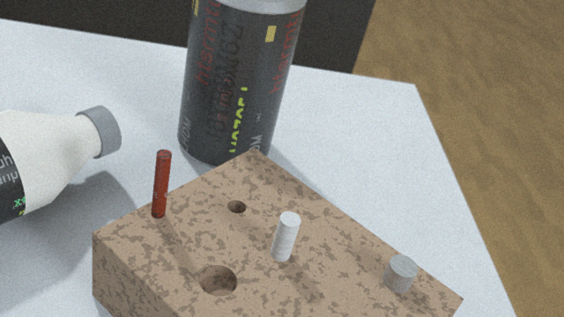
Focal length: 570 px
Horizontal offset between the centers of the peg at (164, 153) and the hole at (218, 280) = 4.8 centimeters
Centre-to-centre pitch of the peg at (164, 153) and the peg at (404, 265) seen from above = 12.0 centimeters
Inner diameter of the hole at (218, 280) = 1.8 centimeters
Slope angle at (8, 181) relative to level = 63°
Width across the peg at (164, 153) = 0.7 centimeters
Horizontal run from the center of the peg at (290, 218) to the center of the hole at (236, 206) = 3.6 centimeters
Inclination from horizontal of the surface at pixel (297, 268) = 0°
